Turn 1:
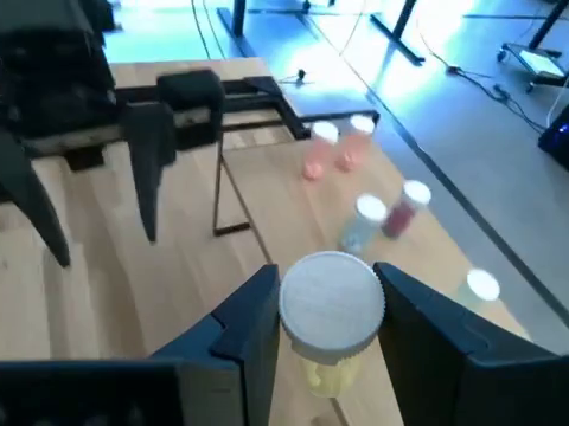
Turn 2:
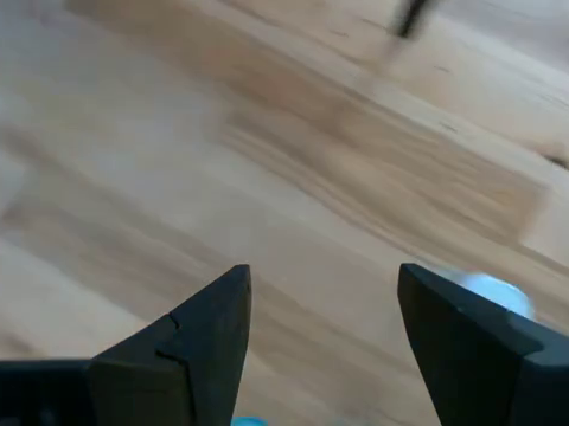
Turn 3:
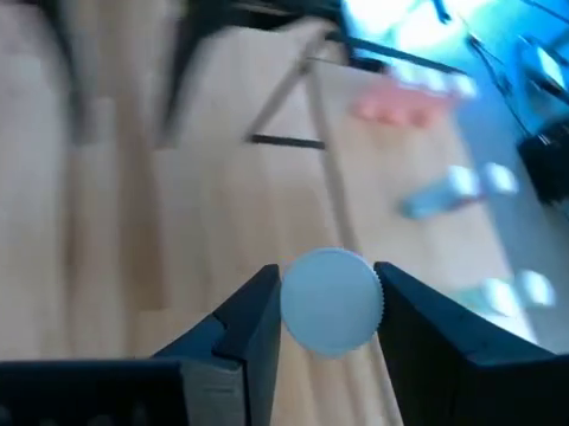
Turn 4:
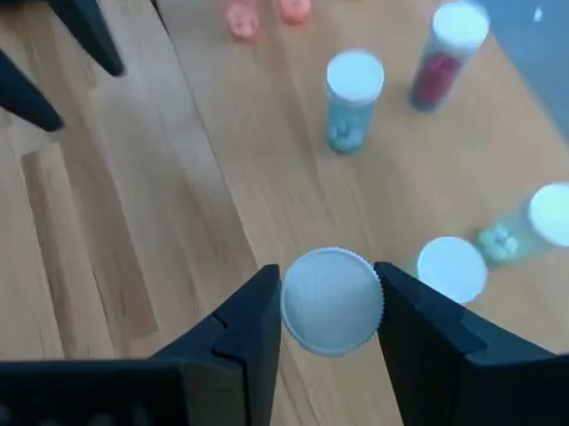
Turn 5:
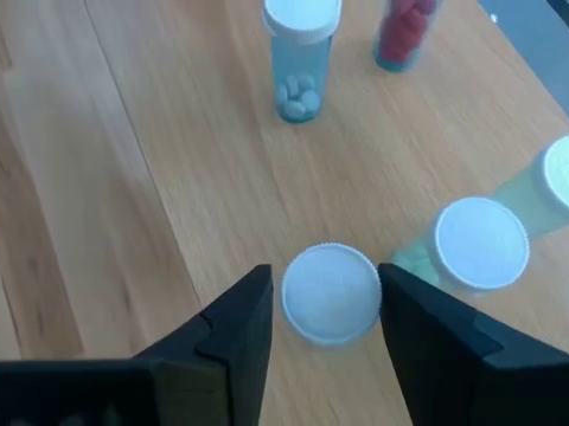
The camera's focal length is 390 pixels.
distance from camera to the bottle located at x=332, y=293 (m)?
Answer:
About 0.09 m.
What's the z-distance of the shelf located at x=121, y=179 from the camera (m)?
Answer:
About 0.33 m.
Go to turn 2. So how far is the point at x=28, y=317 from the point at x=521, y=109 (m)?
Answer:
About 0.29 m.
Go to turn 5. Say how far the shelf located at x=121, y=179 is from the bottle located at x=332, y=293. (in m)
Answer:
About 0.29 m.
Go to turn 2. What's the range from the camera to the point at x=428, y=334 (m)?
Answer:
About 0.09 m.
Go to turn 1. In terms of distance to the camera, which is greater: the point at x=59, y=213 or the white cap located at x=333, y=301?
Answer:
The point at x=59, y=213.
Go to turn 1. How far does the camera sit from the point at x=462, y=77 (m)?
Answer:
About 2.87 m.
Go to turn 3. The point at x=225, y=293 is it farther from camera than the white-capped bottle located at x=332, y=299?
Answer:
Yes.
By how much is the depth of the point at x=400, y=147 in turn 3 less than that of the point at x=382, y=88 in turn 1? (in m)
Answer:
2.16 m.
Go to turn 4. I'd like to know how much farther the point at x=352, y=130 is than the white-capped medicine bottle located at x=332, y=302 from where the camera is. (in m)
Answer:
About 0.12 m.
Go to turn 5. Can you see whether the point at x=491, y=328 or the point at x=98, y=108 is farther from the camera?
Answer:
The point at x=98, y=108.
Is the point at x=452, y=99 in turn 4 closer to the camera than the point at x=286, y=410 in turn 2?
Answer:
No.
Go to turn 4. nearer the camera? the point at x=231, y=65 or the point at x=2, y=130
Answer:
The point at x=231, y=65.
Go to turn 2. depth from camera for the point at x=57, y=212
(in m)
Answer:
About 0.22 m.
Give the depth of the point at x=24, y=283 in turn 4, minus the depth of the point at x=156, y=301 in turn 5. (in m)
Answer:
0.07 m.
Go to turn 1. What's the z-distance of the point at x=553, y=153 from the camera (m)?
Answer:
About 2.38 m.
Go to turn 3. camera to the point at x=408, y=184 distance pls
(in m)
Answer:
About 0.37 m.
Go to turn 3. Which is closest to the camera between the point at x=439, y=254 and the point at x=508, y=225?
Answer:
The point at x=439, y=254.
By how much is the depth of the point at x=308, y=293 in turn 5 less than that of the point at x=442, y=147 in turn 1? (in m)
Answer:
2.13 m.
